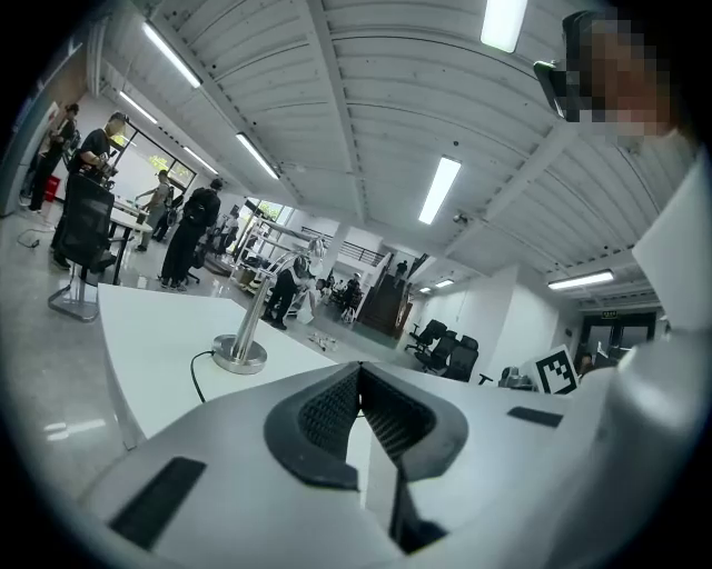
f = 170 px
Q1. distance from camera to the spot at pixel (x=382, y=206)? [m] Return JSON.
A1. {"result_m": 3.14}

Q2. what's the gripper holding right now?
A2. nothing, it's empty

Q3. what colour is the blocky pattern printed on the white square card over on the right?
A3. black

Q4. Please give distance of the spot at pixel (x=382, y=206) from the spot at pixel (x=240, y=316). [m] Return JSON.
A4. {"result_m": 3.17}

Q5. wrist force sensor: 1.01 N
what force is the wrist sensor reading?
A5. the wrist force sensor reads 1.01 N.

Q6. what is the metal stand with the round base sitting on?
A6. the metal stand is on the white table.

